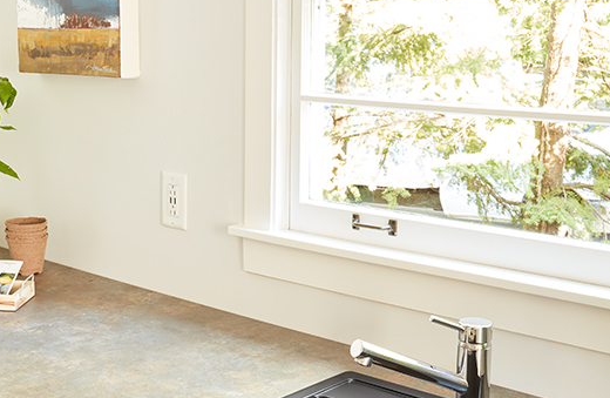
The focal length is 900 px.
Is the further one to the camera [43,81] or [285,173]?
[43,81]

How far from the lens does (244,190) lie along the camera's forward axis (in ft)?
6.02

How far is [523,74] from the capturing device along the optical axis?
1.51 m

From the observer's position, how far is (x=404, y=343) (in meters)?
1.64

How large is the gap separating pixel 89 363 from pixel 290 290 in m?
0.42

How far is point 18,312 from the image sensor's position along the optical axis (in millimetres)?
1889

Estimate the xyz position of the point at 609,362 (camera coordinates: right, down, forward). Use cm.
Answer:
(47, 25, 140)

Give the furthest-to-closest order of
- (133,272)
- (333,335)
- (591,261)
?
(133,272) > (333,335) > (591,261)

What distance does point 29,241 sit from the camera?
210 cm

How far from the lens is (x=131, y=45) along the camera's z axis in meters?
1.98

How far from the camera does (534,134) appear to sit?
59.2 inches

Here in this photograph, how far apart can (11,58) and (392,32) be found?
3.80 ft

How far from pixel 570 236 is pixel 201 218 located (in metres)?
0.80

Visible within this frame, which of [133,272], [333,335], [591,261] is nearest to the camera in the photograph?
[591,261]

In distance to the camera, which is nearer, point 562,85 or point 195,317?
point 562,85

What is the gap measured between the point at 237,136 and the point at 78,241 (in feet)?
2.05

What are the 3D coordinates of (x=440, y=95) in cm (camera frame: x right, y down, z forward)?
(24, -18, 161)

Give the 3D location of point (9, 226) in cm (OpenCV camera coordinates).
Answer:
(-71, 6, 212)

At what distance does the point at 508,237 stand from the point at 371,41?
1.45ft

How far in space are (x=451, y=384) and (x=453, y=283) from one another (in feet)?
0.80

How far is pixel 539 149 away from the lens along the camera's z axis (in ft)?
4.92

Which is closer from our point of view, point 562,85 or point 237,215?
point 562,85

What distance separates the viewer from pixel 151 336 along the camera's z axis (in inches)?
68.9
